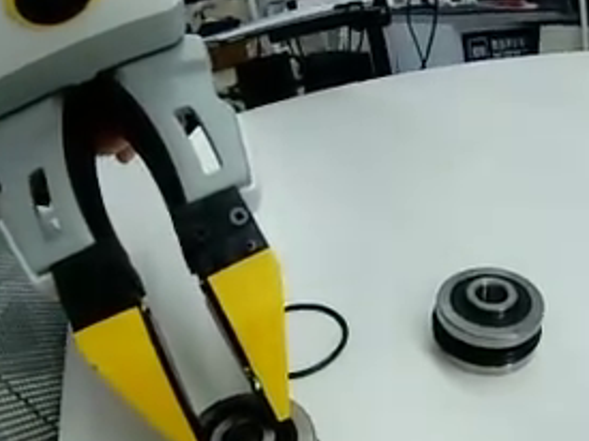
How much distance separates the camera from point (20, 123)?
12.9cm

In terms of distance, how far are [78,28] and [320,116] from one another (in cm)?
39.1

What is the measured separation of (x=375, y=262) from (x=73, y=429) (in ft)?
0.53

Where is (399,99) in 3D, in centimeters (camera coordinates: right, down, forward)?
(12.3, -14.3, 50.8)

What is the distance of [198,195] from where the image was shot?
0.432 ft

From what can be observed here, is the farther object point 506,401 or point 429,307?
point 429,307

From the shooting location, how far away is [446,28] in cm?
188.4

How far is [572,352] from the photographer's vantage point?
14.5 cm

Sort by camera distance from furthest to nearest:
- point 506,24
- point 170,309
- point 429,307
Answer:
point 506,24, point 170,309, point 429,307

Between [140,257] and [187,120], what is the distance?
0.515 feet

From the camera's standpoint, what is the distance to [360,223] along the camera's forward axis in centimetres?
26.1

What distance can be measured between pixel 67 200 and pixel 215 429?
83 millimetres

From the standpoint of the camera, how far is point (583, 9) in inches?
74.64

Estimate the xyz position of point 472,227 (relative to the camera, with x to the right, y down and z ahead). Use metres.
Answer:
(0.097, 0.001, 0.235)

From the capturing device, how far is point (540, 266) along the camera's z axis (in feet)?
0.64

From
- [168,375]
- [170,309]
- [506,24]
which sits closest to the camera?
[168,375]

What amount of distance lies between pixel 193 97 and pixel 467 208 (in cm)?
17.7

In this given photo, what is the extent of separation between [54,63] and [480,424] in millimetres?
177

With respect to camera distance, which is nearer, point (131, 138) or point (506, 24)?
point (131, 138)

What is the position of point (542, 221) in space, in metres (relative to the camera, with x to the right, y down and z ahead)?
(0.140, -0.004, 0.229)

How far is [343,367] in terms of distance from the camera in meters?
0.16

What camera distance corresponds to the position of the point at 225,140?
0.14 m

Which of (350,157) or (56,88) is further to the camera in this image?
(350,157)
